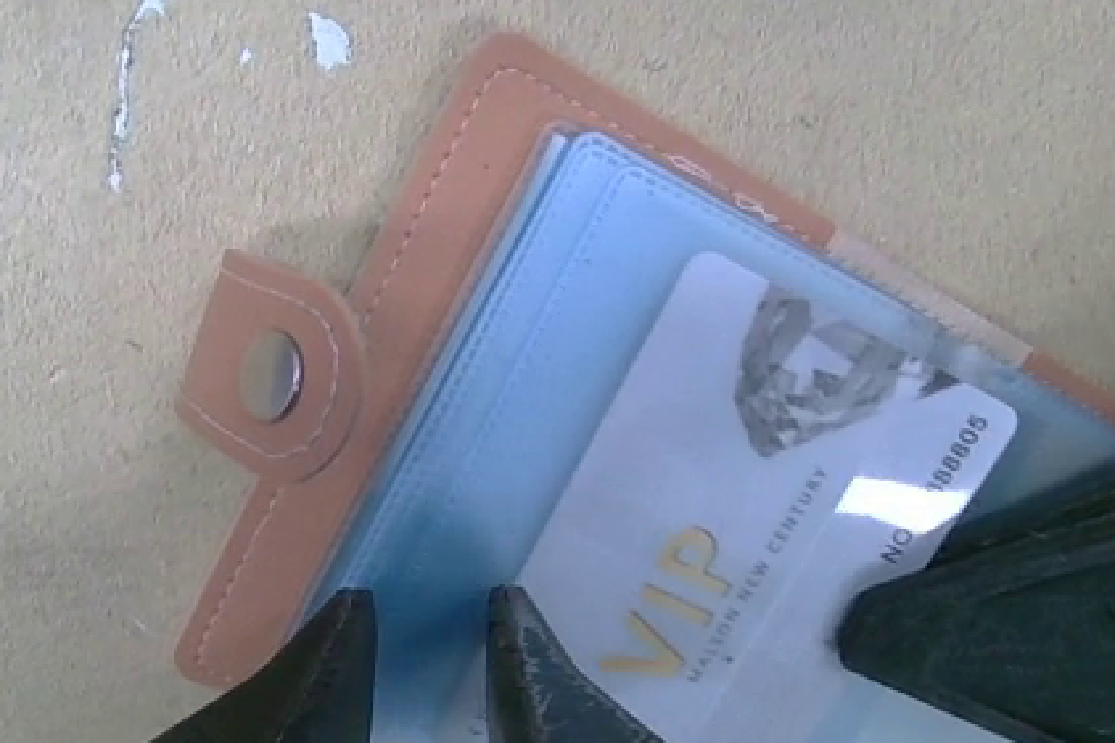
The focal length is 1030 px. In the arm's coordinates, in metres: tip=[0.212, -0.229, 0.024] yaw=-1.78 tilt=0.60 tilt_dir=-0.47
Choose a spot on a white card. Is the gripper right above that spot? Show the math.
White card: pixel (780, 461)
Spot straight below the gripper: (425, 600)
Gap right in the image: about 0.052 m
Gap up in the image: about 0.019 m
Image right, in the arm's axes = (cos(yaw), sin(yaw)) = (cos(-1.78), sin(-1.78)) = (-0.208, -0.978)
Image up, in the arm's axes = (-sin(yaw), cos(yaw)) = (0.978, -0.208)
Move = gap right * image right + gap up * image up = 0.052 * (-0.208, -0.978) + 0.019 * (0.978, -0.208) = (0.008, -0.055) m
New position = tip + move = (0.212, -0.229) + (0.008, -0.055) = (0.220, -0.284) m
Distance to move = sqrt(0.008^2 + (-0.055)^2) = 0.056 m
Lined up (within 0.02 m)? 0.056 >= 0.02, so no
